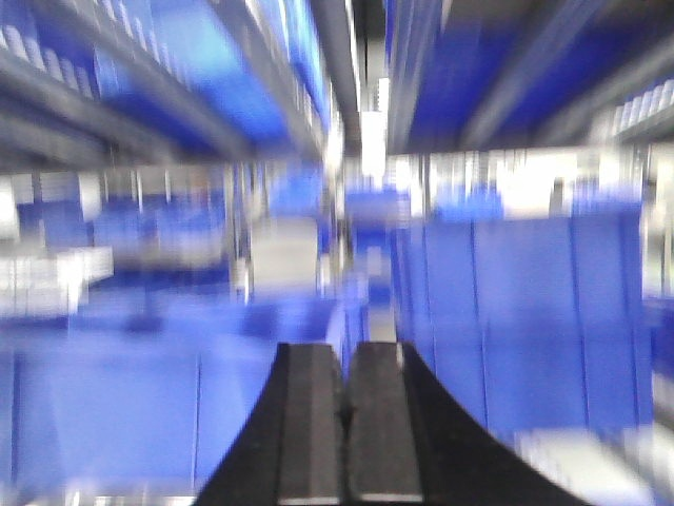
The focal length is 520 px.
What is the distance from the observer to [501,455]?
0.07 m

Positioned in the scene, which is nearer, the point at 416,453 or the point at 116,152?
the point at 416,453

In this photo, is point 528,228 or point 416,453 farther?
point 528,228

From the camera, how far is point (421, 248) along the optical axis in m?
0.76

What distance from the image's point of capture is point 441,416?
0.09 meters

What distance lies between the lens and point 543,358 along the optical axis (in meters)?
0.72

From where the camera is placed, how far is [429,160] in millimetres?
1116

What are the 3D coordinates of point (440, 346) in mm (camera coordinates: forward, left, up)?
(738, -146, -157)

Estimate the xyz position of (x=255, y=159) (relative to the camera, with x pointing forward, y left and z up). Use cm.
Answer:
(110.2, 17.3, 15.9)

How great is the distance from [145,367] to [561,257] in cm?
55.1

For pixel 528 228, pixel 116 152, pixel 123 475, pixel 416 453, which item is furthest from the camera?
pixel 116 152

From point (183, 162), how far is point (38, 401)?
2.096ft

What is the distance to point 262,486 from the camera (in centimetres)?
7.4

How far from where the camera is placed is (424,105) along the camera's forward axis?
87.3 centimetres

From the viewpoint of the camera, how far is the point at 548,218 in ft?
2.37

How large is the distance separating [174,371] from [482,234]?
442 millimetres

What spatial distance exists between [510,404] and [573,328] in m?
0.14

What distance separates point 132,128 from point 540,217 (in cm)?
71.3

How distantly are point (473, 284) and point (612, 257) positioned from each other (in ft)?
0.61

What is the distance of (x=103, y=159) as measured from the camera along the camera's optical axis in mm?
1133

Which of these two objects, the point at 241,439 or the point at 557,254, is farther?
the point at 557,254

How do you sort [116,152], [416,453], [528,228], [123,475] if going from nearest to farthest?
[416,453] → [123,475] → [528,228] → [116,152]

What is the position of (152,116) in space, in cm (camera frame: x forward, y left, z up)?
(89.4, 31.5, 20.2)
